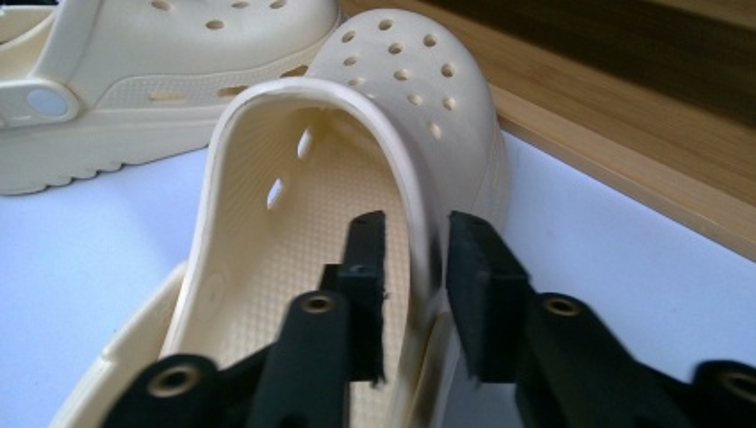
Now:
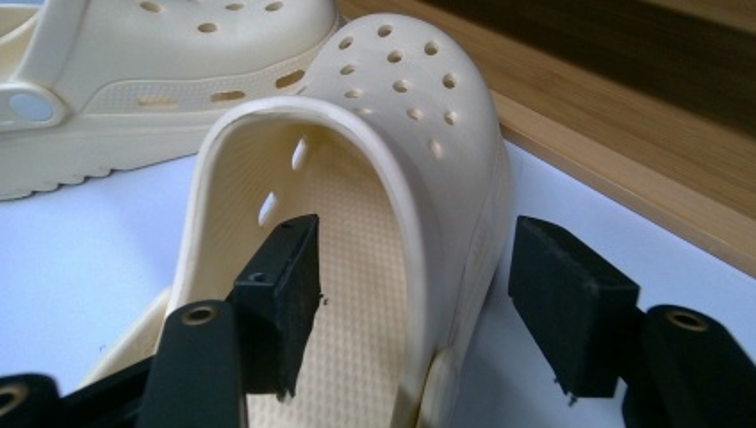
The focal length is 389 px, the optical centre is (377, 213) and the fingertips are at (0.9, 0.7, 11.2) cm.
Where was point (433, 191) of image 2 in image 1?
[432, 165]
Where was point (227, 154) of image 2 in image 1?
[240, 134]
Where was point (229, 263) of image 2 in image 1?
[240, 242]
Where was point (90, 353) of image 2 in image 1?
[104, 336]
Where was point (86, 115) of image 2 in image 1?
[99, 110]
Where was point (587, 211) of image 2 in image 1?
[580, 195]
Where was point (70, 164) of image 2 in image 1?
[82, 159]
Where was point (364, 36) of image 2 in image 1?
[366, 30]
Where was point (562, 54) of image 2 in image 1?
[556, 48]
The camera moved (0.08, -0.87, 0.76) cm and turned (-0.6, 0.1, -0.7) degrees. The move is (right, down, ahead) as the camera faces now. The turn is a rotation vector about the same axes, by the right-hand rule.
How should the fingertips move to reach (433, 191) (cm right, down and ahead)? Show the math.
Same point in image 1: (432, 165)
Lens distortion: small
With the camera's turn undone = (432, 165) rotated by (0.6, -0.1, 0.7) degrees = (432, 162)
Shift in y = 162 - 191 = -29 px
Pixels from centre = 162 - 213 = -51 px
Depth = (focal length * move down - pixels from centre * move ahead) / shift = (389 * (-0.87) - (-51) * 0.76) / (-29) = (-338.43 - (-38.76)) / (-29) = -299.67 / (-29) = 10.3 cm
Right of the camera = (x - centre x) * depth / focal length = (433 - 377) * 10.3 / 389 = 1.5 cm
Down from the camera = (y - centre y) * depth / focal length = (191 - 213) * 10.3 / 389 = -0.6 cm
From the fingertips = (right, down, depth) - fingertips = (1.5, -0.6, 10.3) - (0.9, 0.7, 11.2) = (0.6, -1.3, -0.9) cm
Between the fingers? maybe
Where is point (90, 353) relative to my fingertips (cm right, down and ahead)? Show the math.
Same point in image 1: (104, 336)
Lens distortion: small
With the camera's turn undone = (104, 336) rotated by (0.6, -0.1, 0.7) degrees = (102, 328)
Shift in y = 328 - 353 = -25 px
Pixels from centre = 328 - 213 = 115 px
Depth = (focal length * move down - pixels from centre * move ahead) / shift = (389 * (-0.87) - 115 * 0.76) / (-25) = (-338.43 - 87.4) / (-25) = -425.83 / (-25) = 17.0 cm
Right of the camera: about -12.7 cm
Down from the camera: about 6.2 cm
From the fingertips = (right, down, depth) - fingertips = (-12.7, 6.2, 17.0) - (0.9, 0.7, 11.2) = (-13.6, 5.5, 5.8) cm
Between the fingers? no
